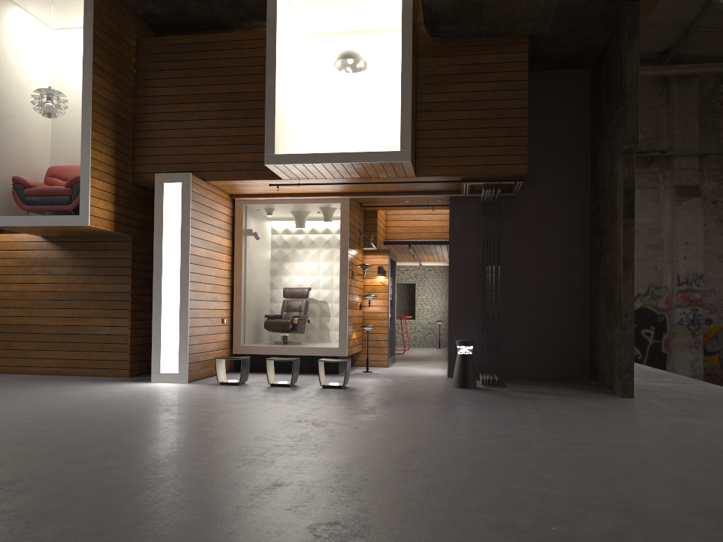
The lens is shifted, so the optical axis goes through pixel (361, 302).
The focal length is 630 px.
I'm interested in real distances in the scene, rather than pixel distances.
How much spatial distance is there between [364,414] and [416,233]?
7581 mm

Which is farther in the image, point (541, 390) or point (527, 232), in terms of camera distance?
point (527, 232)

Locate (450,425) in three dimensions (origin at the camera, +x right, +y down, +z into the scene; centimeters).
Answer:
(84, 117, 596)

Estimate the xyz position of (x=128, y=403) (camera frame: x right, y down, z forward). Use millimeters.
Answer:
(-2642, 1148, 7102)

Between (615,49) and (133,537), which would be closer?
(133,537)

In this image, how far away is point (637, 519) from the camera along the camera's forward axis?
3.26 meters

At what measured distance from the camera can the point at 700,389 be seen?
358 inches

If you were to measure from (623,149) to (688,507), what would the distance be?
582 cm

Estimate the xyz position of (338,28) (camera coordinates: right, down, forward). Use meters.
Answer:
(-0.37, -4.41, 10.07)

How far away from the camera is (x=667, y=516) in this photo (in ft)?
10.9

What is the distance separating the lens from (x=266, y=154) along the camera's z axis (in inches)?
336

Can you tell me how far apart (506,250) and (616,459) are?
605cm

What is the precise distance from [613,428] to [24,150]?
29.6ft

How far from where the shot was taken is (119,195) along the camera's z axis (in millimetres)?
9449

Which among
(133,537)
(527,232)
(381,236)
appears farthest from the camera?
(381,236)

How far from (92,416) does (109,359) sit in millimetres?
3881

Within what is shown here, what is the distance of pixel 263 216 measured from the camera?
12.0 meters

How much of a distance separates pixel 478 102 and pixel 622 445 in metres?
5.66

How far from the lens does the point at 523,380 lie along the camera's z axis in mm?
10174

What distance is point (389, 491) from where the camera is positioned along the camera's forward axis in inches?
146

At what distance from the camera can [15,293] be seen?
10.1 meters

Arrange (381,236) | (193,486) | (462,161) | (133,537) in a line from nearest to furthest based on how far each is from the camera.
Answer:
(133,537) < (193,486) < (462,161) < (381,236)

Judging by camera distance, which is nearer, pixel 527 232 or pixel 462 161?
pixel 462 161
